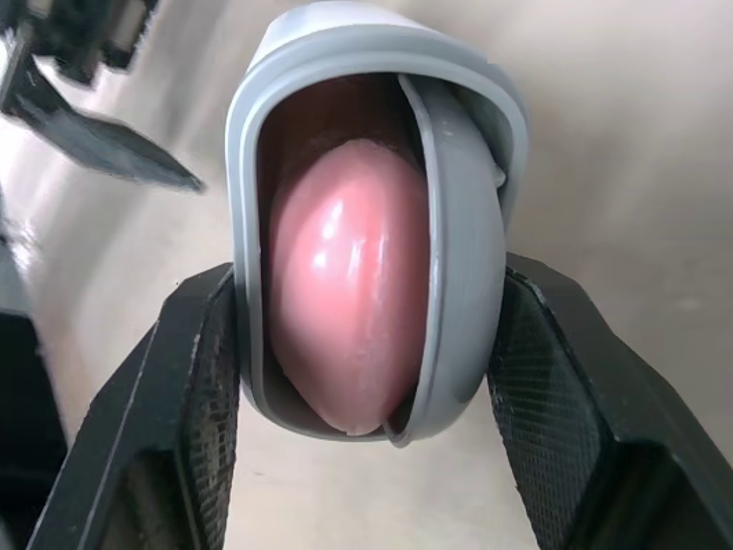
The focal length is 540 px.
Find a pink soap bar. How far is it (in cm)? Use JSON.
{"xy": [348, 238], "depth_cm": 6.6}
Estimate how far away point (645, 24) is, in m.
0.106
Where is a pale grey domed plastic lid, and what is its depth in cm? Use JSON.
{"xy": [468, 108], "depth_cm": 8.1}
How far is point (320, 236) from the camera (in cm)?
6.8
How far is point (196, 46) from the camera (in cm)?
24.3
